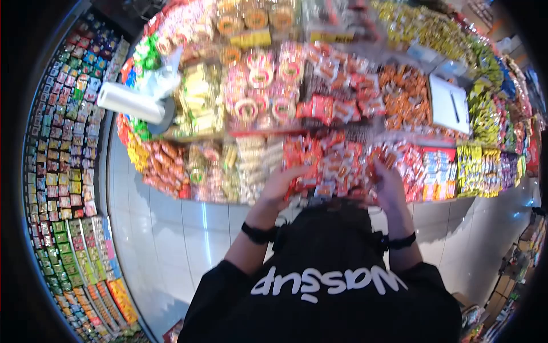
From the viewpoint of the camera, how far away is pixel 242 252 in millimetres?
350

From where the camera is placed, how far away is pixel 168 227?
1606 mm

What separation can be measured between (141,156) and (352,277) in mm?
1120

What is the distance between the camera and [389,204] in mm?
337

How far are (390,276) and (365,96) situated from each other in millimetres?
519

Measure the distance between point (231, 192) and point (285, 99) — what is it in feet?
1.583

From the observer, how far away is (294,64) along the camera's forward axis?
48.7 cm

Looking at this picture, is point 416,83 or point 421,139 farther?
point 421,139

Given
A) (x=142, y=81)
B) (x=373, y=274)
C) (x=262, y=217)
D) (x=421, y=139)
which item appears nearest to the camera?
(x=373, y=274)

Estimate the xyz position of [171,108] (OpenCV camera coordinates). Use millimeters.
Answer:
(-455, -246, 562)

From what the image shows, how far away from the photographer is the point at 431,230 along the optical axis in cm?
132.6

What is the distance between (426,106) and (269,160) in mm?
668

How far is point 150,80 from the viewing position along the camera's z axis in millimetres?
481

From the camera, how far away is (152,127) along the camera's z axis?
57.6cm

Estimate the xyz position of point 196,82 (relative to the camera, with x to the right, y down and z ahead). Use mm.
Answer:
(-329, -322, 529)

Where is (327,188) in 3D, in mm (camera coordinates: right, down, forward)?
(155, 68, 638)

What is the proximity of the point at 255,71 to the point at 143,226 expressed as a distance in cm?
234.5

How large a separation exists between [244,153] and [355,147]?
0.427 m

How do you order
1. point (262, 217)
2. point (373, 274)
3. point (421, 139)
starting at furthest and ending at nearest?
point (421, 139), point (262, 217), point (373, 274)

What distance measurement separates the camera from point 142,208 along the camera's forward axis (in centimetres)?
168.2

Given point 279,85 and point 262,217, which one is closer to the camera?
point 262,217

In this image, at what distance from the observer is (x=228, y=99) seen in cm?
54.4

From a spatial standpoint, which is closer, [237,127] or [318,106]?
[318,106]
